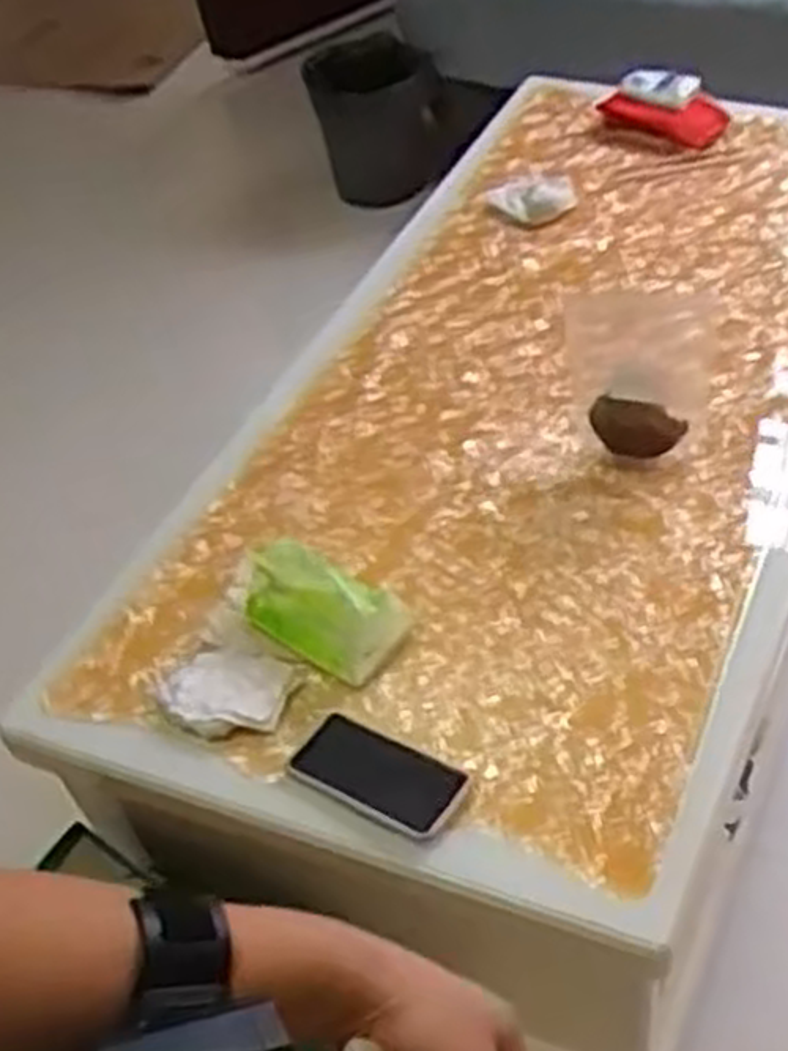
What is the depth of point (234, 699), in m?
1.136
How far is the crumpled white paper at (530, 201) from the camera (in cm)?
169.7
